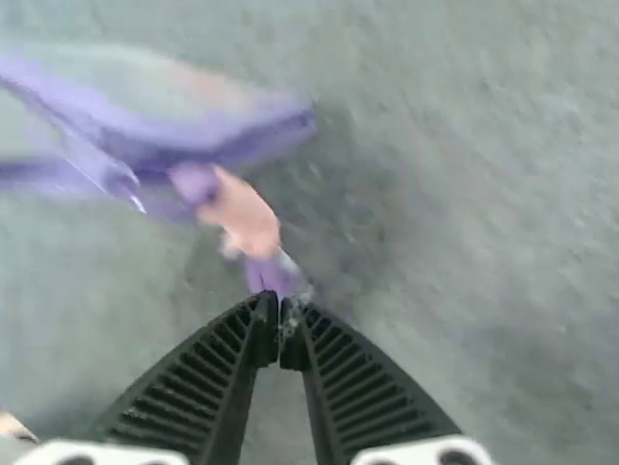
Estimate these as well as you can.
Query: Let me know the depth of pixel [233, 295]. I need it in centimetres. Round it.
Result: 28 cm
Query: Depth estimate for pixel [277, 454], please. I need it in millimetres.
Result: 250 mm
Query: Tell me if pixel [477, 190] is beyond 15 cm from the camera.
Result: Yes
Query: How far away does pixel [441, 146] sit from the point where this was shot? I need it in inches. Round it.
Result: 12 in
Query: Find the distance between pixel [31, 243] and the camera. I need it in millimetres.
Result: 309 mm
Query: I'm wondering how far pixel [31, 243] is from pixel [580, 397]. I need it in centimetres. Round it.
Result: 34 cm
